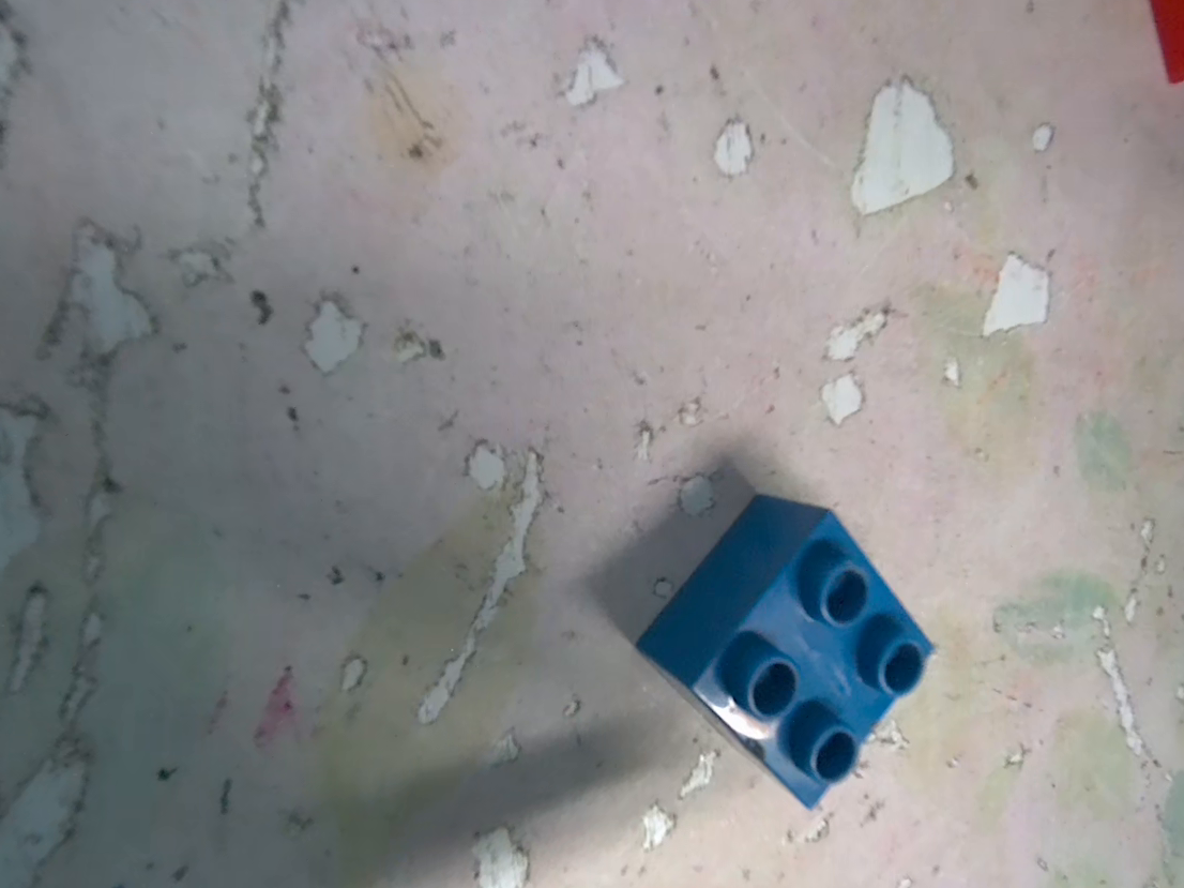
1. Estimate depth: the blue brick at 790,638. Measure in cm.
The blue brick at 790,638 sits about 10.2cm away.
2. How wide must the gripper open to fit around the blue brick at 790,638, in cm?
I'd estimate 3.5cm.
